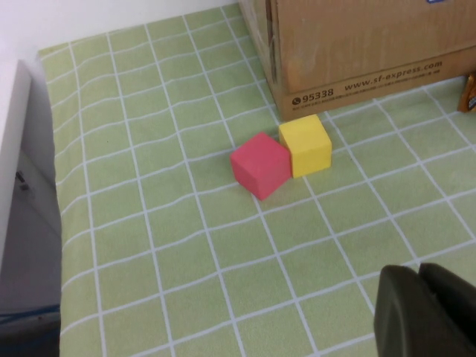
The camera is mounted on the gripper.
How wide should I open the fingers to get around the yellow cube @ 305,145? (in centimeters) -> 3.8 cm
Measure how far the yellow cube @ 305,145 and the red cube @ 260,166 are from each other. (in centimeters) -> 4.5 cm
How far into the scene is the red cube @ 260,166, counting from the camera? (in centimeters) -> 38.9 cm
